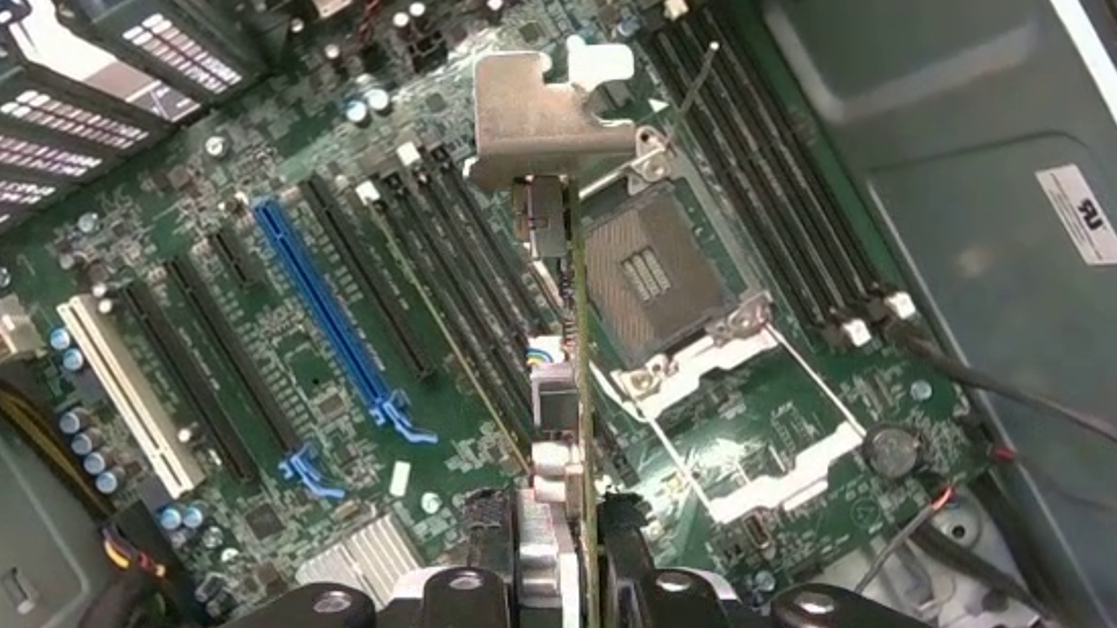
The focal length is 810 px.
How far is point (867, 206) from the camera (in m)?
0.322
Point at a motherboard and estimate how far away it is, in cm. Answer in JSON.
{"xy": [292, 319], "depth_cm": 31.9}
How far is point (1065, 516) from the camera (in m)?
0.313
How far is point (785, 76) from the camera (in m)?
0.322
